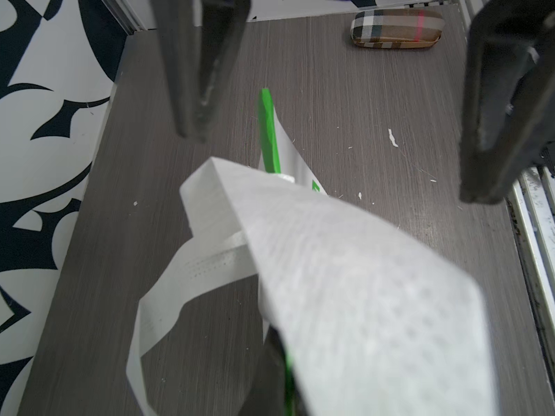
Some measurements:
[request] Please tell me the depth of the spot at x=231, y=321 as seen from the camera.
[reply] 342 millimetres
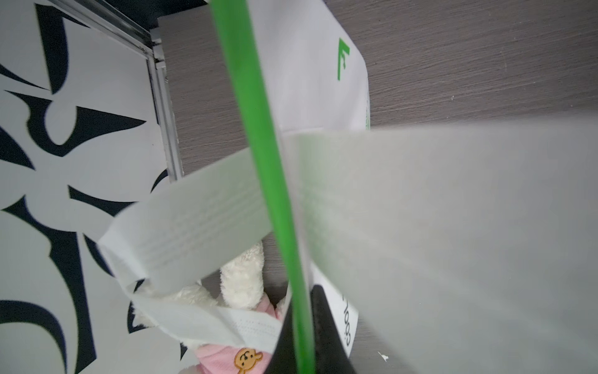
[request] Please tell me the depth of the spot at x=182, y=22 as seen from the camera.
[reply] 366 millimetres
